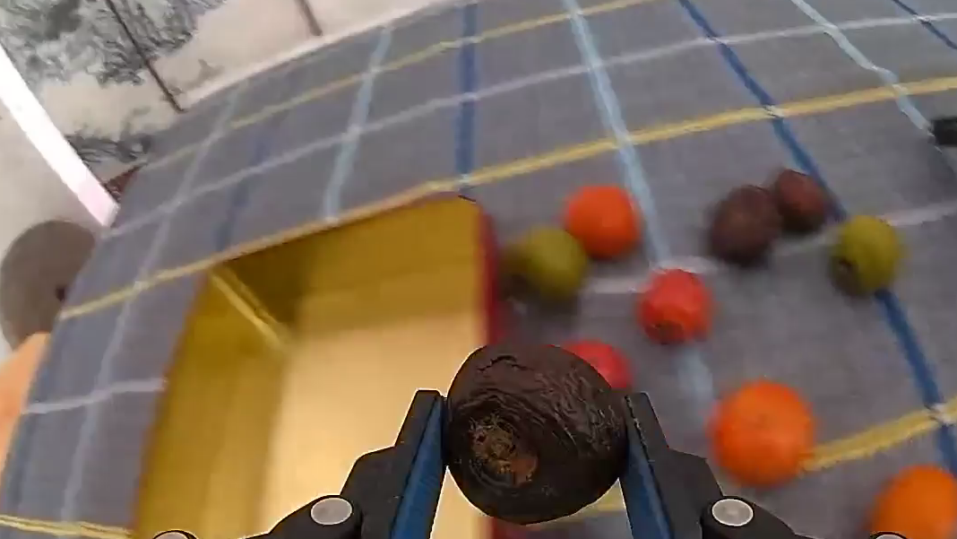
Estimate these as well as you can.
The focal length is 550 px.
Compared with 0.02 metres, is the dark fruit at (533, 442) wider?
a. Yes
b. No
a. Yes
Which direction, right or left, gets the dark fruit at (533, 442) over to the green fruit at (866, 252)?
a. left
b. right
b. right
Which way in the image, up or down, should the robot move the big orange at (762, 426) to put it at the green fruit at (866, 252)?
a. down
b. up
b. up
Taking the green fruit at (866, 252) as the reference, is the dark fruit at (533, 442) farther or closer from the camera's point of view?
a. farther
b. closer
b. closer
